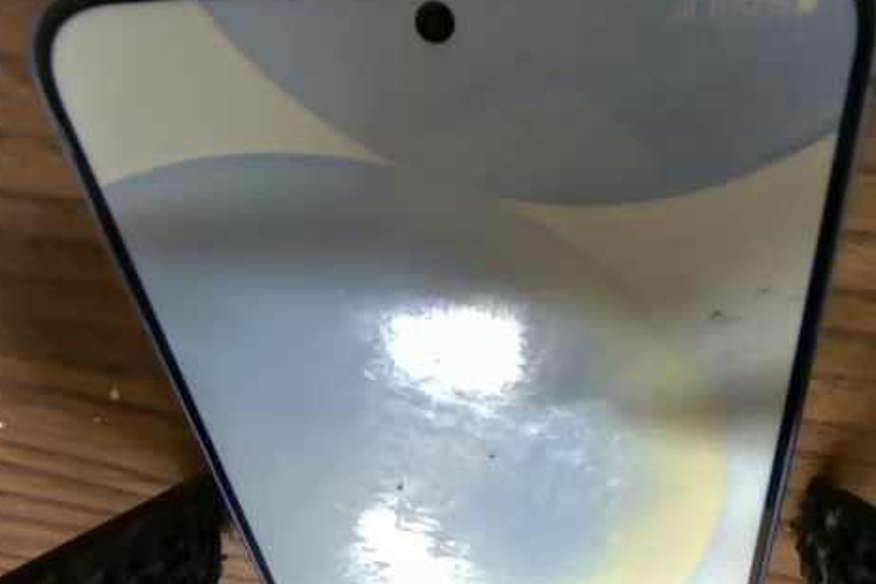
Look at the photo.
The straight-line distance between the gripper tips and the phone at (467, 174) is 5.5 cm.
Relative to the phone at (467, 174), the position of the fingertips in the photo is lower.
